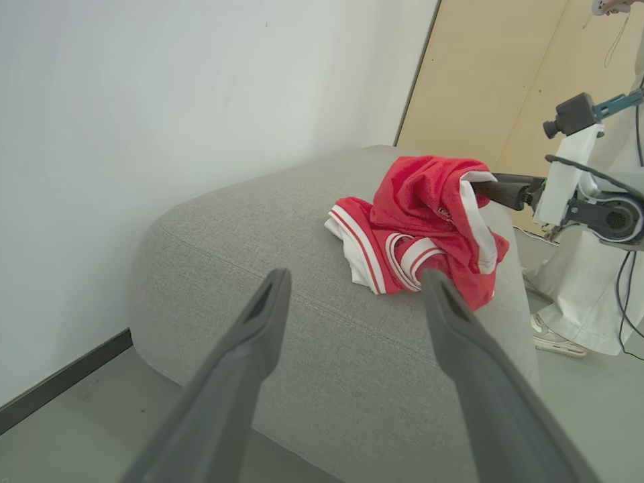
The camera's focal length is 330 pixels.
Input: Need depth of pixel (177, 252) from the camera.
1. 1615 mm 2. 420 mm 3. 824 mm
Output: 2. 420 mm
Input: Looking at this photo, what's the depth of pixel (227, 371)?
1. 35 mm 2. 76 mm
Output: 2. 76 mm
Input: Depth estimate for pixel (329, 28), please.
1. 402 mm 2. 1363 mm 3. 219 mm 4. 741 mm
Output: 4. 741 mm
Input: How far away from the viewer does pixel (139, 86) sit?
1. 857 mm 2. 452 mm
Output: 2. 452 mm
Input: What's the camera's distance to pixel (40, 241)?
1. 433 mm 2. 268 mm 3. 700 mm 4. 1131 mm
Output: 1. 433 mm
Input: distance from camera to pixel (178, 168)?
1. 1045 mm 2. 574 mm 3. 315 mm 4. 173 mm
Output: 2. 574 mm
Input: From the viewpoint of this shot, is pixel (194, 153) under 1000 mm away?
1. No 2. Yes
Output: 2. Yes
